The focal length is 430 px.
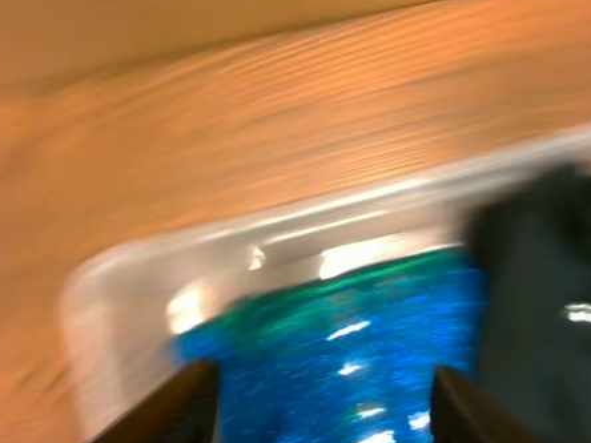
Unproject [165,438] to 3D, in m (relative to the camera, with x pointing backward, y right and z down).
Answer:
(-0.067, -0.020, 0.034)

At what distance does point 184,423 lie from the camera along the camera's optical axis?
75mm

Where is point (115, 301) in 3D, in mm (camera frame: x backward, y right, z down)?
(-385, -157, 70)

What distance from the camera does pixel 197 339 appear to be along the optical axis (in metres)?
0.345

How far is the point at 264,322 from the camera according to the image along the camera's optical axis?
13.20 inches

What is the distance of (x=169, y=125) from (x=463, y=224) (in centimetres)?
28.6

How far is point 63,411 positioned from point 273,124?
309 millimetres

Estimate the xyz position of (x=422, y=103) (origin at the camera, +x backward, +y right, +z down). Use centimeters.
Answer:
(-40.9, 12.2, -11.3)

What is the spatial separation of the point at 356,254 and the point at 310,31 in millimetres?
222

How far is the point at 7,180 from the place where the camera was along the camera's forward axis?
1.355 feet

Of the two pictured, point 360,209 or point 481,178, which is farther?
point 360,209

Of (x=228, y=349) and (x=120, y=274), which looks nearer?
(x=228, y=349)

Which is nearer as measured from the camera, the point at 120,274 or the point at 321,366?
the point at 321,366

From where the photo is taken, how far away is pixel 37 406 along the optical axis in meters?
0.373

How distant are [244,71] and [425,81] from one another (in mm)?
175

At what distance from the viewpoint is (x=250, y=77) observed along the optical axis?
42.1cm

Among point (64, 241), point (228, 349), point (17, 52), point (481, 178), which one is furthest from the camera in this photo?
point (64, 241)

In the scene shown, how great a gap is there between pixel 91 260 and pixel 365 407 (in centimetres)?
26.7

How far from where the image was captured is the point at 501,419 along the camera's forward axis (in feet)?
0.211

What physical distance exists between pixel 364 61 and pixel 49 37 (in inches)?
10.56

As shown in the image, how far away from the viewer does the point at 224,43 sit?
16.21 inches

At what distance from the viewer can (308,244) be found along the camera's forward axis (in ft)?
1.262

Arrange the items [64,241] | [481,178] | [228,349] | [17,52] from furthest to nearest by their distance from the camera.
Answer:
[64,241] > [17,52] > [228,349] > [481,178]
